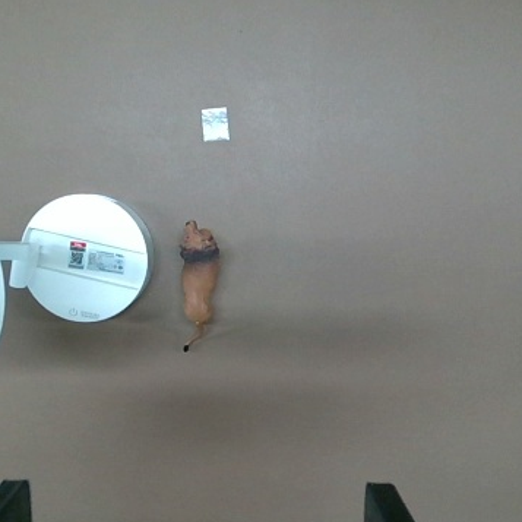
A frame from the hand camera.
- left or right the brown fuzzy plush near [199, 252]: left
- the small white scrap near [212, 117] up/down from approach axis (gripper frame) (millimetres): 182 up
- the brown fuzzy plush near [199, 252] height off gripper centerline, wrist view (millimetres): 59 up
